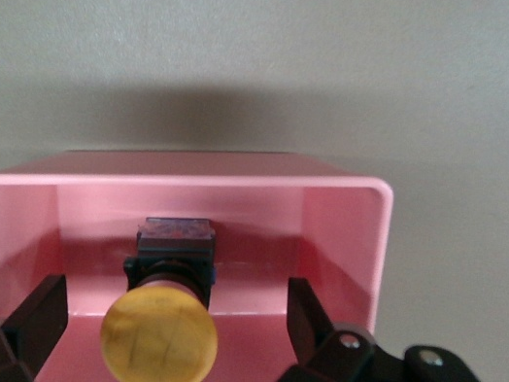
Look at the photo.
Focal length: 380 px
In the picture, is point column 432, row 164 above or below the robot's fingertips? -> In the picture, point column 432, row 164 is above the robot's fingertips.
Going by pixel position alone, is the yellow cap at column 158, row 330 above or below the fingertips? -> In the picture, the yellow cap at column 158, row 330 is below the fingertips.
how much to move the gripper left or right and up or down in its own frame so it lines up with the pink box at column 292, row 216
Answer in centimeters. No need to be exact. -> Move the gripper 6 centimeters to the right and 2 centimeters up.
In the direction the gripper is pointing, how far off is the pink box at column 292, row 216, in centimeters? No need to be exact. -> Around 4 centimeters to go.
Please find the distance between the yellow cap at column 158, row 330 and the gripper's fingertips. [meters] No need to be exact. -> 0.04 meters.
